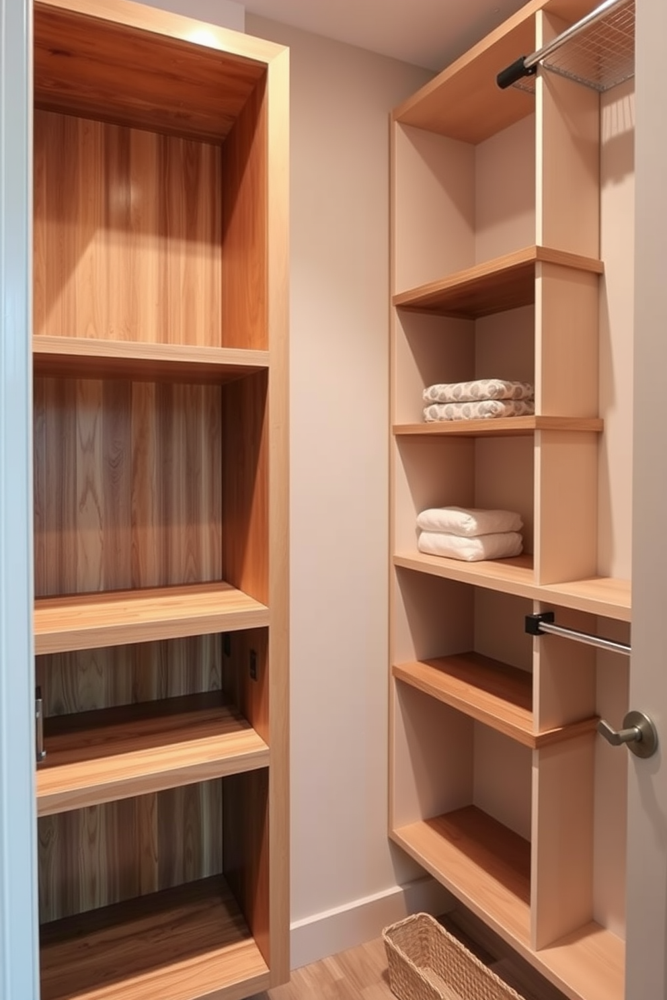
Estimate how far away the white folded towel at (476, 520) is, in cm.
181.0
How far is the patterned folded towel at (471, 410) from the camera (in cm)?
167.6
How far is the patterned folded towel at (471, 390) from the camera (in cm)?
168.8
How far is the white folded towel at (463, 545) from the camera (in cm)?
180.5
